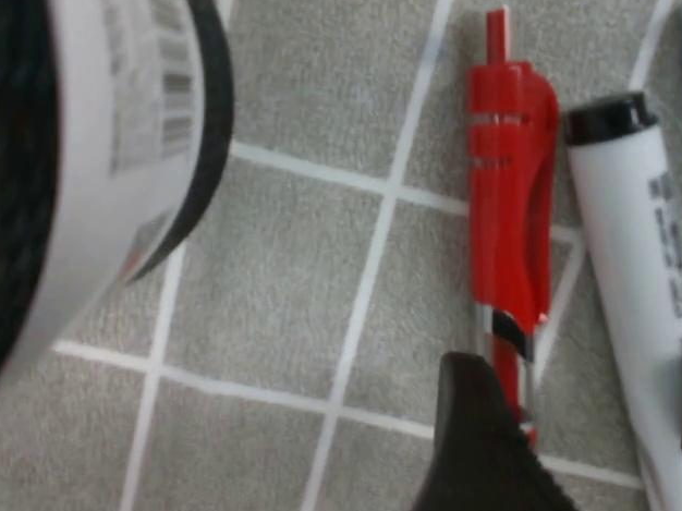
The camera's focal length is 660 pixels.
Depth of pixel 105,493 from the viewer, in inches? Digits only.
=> 5.8
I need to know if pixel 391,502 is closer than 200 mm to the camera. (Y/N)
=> Y.
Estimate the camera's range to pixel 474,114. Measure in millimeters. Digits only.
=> 121
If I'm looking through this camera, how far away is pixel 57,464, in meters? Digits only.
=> 0.145
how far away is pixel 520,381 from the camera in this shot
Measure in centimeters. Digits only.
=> 13.3
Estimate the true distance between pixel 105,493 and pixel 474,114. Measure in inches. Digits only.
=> 4.4
